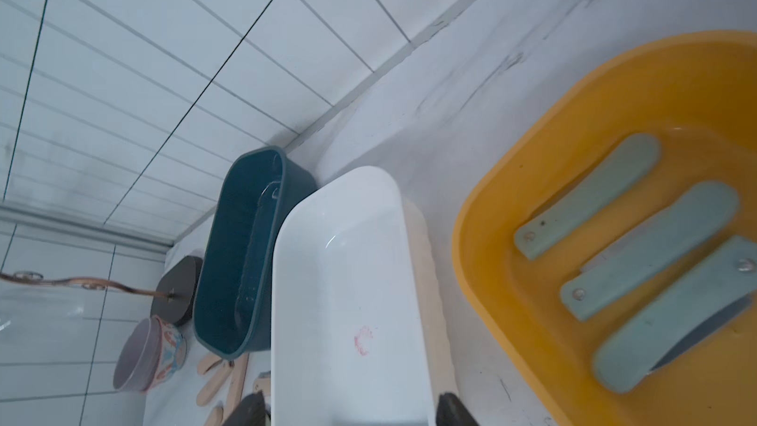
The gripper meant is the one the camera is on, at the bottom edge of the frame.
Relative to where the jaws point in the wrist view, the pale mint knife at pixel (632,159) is 39 millimetres up.
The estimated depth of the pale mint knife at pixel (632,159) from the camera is 192 millimetres.
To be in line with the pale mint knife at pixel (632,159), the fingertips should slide 171 millimetres right.
